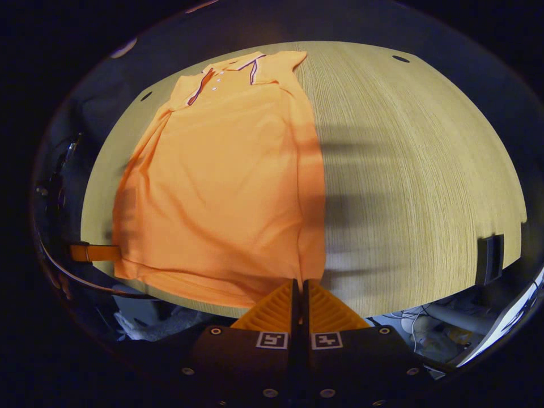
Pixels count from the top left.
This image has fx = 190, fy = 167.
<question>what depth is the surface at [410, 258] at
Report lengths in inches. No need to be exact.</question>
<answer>5 inches, roughly.</answer>
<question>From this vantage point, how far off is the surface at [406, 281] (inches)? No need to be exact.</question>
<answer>Looks like 5 inches.</answer>
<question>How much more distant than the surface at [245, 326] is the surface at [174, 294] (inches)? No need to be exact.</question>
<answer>4 inches more distance.</answer>
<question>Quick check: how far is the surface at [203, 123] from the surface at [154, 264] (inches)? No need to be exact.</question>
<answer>I get 9 inches.</answer>
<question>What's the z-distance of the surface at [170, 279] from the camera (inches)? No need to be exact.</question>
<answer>That's 7 inches.</answer>
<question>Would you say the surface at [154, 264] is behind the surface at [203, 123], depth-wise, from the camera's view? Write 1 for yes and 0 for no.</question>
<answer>0</answer>
